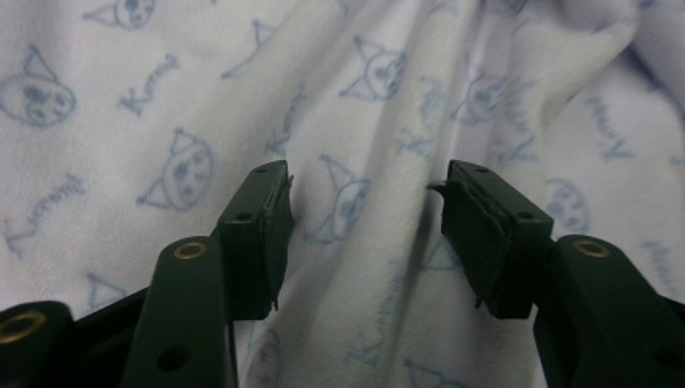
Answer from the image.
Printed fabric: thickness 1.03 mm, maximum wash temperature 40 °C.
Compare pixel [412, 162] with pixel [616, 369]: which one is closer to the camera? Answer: pixel [616, 369]
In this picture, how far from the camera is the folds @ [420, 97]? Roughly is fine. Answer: 114 mm
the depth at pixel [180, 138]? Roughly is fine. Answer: 114 mm
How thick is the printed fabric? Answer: The printed fabric is 1.03 mm thick.
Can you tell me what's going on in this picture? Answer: A dark gripper is held open over a pale, wrinkled cloth. The cloth is printed with blue cartoon faces in pointed hats and some blue lettering. A raised fold of the fabric runs between the gripper's two sides.
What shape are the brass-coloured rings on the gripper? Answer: Round, like small circles.
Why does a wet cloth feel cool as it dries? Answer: Evaporating water carries heat away from the cloth, which makes it feel cool.
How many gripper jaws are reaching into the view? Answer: Two gripper jaws are reaching into the view.
